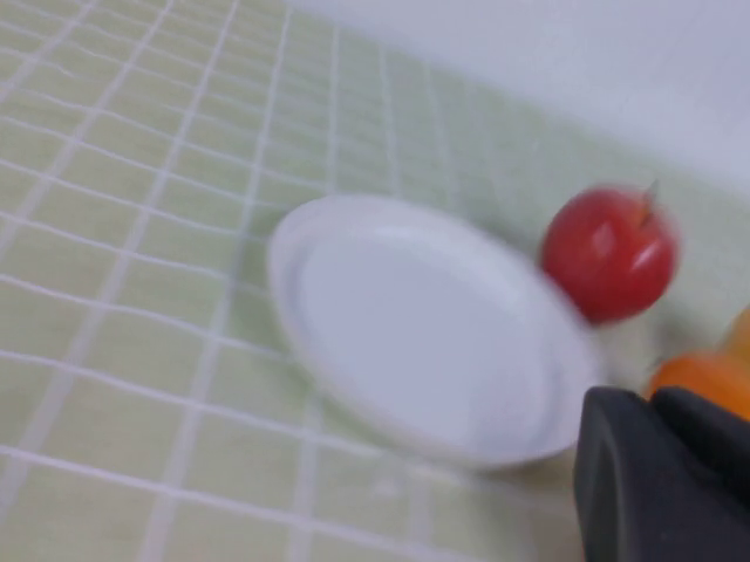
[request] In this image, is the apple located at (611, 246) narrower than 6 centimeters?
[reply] No
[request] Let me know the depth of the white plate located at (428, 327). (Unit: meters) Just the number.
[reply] 0.377
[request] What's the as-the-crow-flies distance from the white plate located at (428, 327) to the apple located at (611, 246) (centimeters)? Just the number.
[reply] 12.6
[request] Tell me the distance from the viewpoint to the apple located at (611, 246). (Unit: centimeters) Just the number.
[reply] 41.9
